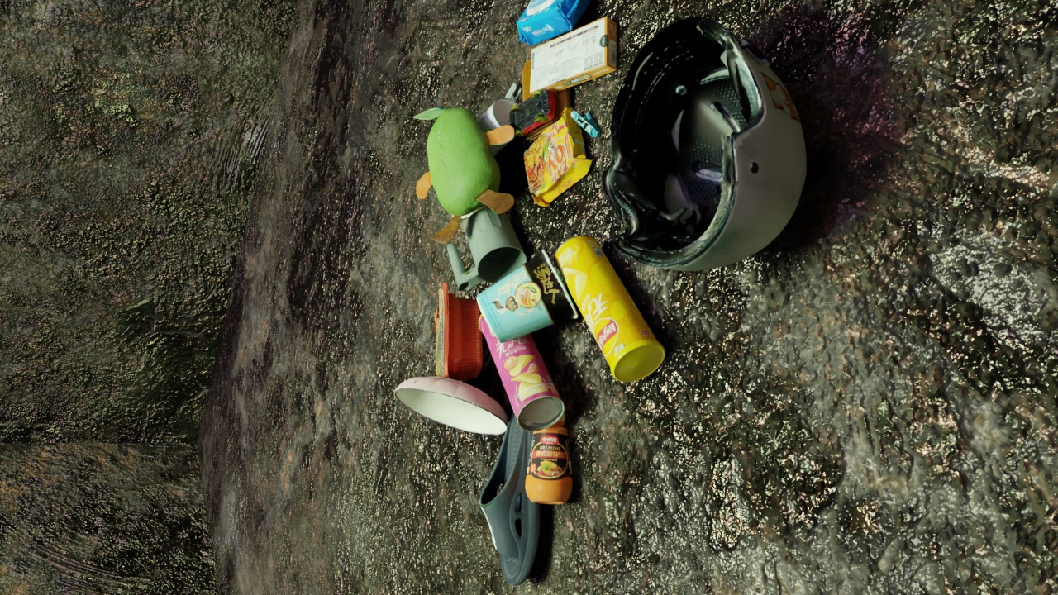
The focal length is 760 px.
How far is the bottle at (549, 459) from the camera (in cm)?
108.7
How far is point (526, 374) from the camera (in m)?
1.081
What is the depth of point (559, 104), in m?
1.200
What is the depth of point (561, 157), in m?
1.139
